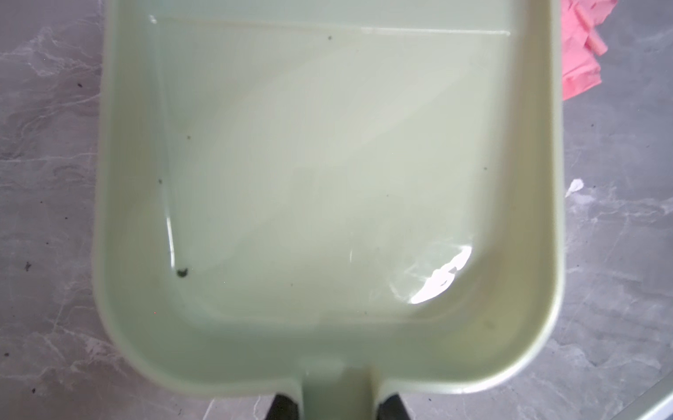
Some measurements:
### Need depth of the dustpan located at (326,156) from the camera. I need it in m. Just the number.
0.099

### Tell me the distance from the viewpoint to pixel (259,108). I need it in m. Just the number.
0.096

### Looking at this photo, what's the depth of pixel (622,199) in m? Just the number.
0.184

### Which is closer to the camera if you compare pixel (520,388) and pixel (374,130)?
pixel (374,130)

### From where this photo was taken, how far away is pixel (255,127) in m? Just the number.
0.097

### How far into the scene is pixel (558,238), counting from the camera in m? Just the number.
0.080

